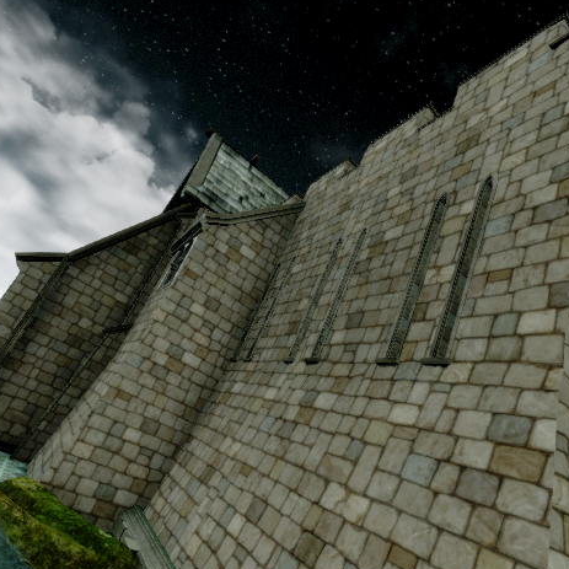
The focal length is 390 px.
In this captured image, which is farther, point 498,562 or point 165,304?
point 165,304

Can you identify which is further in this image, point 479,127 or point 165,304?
point 165,304

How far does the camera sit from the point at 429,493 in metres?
4.19

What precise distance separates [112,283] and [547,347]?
1389 centimetres

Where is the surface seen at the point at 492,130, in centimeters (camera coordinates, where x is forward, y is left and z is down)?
(764, -397, -290)

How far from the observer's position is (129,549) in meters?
7.35

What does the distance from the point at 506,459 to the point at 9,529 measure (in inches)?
264

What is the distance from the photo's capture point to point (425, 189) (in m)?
8.39

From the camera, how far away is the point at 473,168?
7.44m

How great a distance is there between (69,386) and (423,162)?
1248 cm

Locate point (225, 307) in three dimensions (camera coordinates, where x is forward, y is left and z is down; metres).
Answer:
(12.35, 1.83, 0.78)

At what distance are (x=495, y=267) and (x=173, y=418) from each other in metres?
8.98

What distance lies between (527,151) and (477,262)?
215cm

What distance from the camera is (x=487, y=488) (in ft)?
12.4

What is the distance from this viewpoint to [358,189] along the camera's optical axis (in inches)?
445

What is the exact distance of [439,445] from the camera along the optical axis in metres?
4.54

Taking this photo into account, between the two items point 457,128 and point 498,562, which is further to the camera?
point 457,128

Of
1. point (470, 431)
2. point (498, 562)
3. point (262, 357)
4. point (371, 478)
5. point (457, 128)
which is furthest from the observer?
point (262, 357)

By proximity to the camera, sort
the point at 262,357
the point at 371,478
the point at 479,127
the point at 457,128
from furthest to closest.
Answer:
the point at 262,357
the point at 457,128
the point at 479,127
the point at 371,478

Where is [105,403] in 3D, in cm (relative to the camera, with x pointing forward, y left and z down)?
(1000, 458, 308)

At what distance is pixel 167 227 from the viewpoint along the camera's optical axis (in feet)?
52.7

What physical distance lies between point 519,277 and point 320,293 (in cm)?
519

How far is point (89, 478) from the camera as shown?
365 inches
